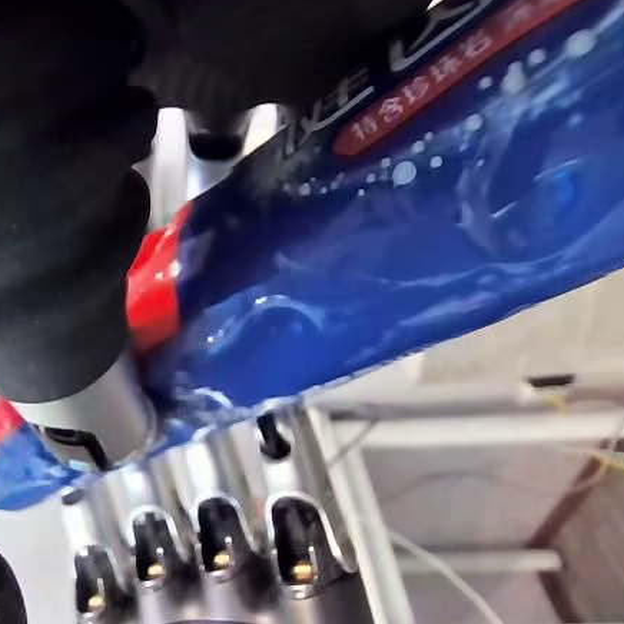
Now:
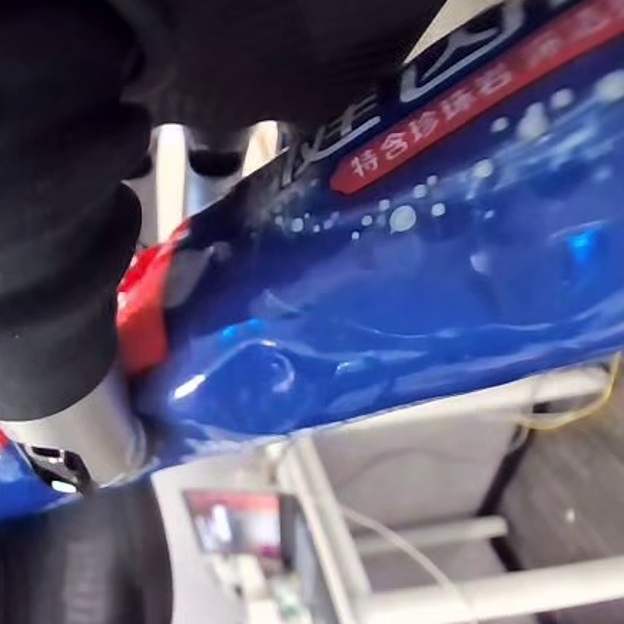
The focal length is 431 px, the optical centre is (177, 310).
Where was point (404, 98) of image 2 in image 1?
moved
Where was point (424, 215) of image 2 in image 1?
moved
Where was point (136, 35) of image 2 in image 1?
on the gripper
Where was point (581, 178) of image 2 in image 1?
moved
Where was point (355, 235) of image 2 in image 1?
moved
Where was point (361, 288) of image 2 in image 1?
moved
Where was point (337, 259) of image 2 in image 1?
moved
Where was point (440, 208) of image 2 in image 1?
moved
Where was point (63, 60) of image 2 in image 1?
on the gripper
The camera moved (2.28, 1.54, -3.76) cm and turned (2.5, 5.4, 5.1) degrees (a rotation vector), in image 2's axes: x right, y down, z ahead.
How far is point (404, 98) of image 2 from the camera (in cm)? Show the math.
Same point in image 1: it moved, so can't triangulate
Depth by eye ≈ 8.2 cm
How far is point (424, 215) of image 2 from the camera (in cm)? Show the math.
Same point in image 1: it moved, so can't triangulate
Depth by eye ≈ 7.8 cm
